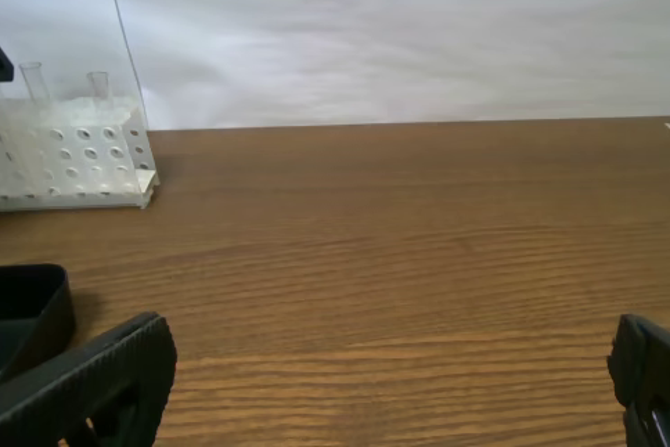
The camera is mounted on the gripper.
Q: Which of the black tray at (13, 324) and the white perforated tube rack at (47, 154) is closer to the fingertips of the robot arm?
A: The black tray
